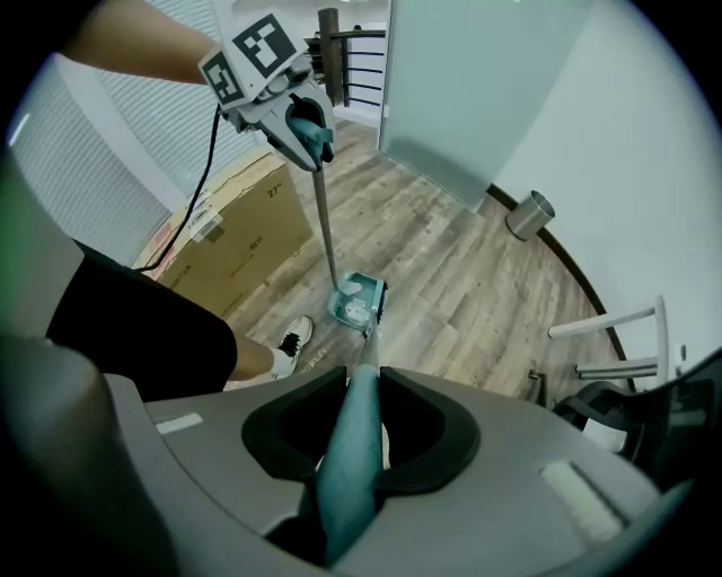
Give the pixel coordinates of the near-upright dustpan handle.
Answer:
(324,215)

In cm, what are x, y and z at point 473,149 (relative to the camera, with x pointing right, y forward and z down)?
(64.4, 74.0, -80.1)

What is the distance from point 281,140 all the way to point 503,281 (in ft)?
3.873

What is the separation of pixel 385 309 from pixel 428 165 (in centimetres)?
107.5

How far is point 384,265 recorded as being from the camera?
0.867 meters

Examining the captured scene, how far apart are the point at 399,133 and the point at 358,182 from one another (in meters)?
0.506

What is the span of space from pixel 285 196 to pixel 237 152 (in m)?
0.344

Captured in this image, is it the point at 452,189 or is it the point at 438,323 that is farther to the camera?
the point at 452,189

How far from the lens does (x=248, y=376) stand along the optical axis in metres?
0.396

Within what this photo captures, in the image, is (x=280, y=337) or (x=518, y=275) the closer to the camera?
(x=280, y=337)

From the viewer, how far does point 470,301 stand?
0.809m

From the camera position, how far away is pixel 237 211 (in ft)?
1.534

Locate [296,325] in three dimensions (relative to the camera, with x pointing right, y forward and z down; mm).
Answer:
(-300, 705, 180)

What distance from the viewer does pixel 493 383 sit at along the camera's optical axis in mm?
666

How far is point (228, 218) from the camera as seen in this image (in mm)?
456

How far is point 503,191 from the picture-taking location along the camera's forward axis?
1004 millimetres

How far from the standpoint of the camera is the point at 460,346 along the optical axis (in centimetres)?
73.3

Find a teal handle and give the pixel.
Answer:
[348, 486]

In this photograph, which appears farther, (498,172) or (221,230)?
(498,172)
